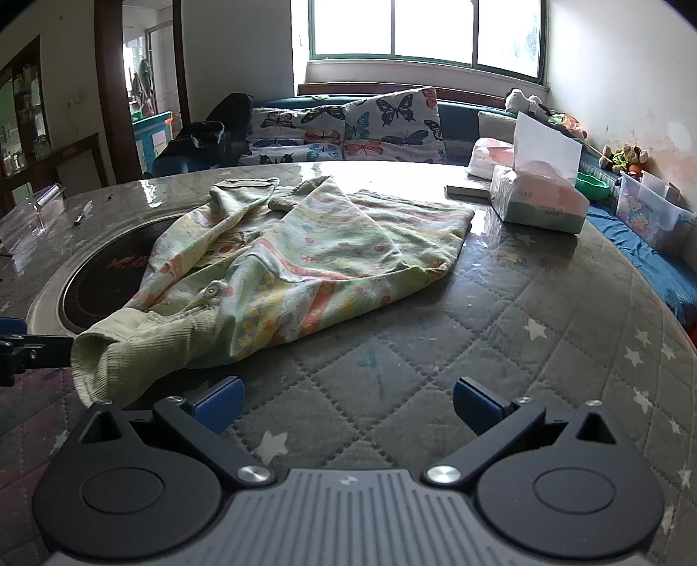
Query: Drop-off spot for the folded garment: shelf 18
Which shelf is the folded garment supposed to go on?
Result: The folded garment should go on shelf 18.
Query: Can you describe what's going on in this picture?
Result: A gripper with two dark jaws and blue pads reaches over a table in a home. A crumpled, colourful patterned garment with a ribbed end lies in front of it. Behind the table are a seat with butterfly-print cushions, some soft toys and a bright window.
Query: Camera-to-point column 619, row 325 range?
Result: 21.8 centimetres.
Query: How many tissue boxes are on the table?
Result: One
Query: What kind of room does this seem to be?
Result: A living or dining area in a home
